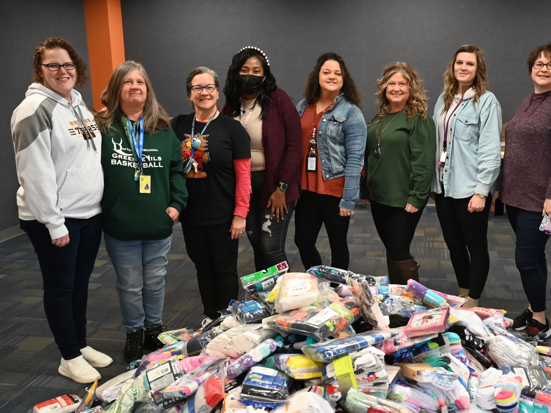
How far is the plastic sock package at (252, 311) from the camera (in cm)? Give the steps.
Opposite edges: (231, 312), (269, 310)
True span: about 14.7 cm
Span in the image = sqrt((269 - 231)^2 + (312 - 310)^2) = 38 px
Focal length: about 490 px
Distance from the camera = focal length * true span / span in the image = 490 * 14.7 / 38 = 189.6 cm
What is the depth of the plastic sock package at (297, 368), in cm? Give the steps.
Opposite edges: (269, 356), (322, 375)
True span: about 18.3 cm
Span in the image = sqrt((322 - 269)^2 + (375 - 356)^2) = 56 px
Distance from the camera = focal length * true span / span in the image = 490 * 18.3 / 56 = 160.1 cm
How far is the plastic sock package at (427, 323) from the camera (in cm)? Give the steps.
Opposite edges: (404, 328), (448, 321)
True span: about 14.9 cm
Span in the image = sqrt((448 - 404)^2 + (328 - 321)^2) = 45 px
Distance from the camera = focal length * true span / span in the image = 490 * 14.9 / 45 = 162.2 cm
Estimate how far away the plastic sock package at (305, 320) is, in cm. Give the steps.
Opposite edges: (277, 331), (359, 305)
True span: about 29.8 cm
Span in the image = sqrt((359 - 277)^2 + (331 - 305)^2) = 86 px
Distance from the camera = focal length * true span / span in the image = 490 * 29.8 / 86 = 169.8 cm
